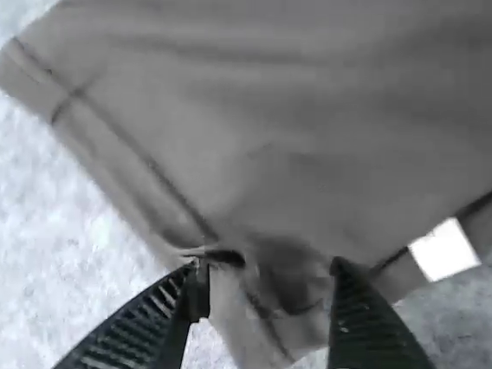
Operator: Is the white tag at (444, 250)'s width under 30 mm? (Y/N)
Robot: Y.
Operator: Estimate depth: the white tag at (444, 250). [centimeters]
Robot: 12
